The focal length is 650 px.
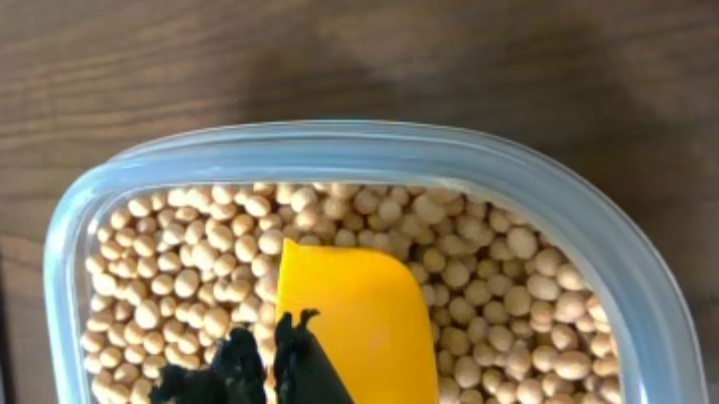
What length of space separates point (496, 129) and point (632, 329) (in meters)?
0.085

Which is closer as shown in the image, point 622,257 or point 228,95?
point 622,257

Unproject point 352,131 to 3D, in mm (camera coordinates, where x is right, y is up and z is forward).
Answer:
(-2, 15, 135)

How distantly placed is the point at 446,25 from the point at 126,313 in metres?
0.124

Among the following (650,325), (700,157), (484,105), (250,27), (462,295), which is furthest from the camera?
(250,27)

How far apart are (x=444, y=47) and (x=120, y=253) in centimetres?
11.0

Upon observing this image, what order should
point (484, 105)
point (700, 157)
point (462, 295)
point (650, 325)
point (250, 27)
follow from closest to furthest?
1. point (650, 325)
2. point (462, 295)
3. point (700, 157)
4. point (484, 105)
5. point (250, 27)

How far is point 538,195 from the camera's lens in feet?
0.393

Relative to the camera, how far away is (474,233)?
0.142 meters

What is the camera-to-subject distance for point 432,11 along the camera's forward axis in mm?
191

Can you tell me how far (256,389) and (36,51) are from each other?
254 mm

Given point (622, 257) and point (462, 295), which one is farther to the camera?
point (462, 295)

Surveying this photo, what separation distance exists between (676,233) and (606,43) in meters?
0.050

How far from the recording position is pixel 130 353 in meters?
0.180

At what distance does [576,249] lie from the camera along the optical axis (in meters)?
0.118

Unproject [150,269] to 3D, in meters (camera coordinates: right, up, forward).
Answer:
(-0.058, -0.019, 0.175)

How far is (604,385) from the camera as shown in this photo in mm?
139

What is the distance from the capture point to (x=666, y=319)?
11.5cm

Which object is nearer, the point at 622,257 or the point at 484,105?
the point at 622,257

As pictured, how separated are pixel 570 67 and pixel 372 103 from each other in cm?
5.7

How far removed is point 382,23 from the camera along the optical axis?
19.9 cm

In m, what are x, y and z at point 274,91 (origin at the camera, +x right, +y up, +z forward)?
(-0.030, 0.038, 0.221)

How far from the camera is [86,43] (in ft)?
0.852
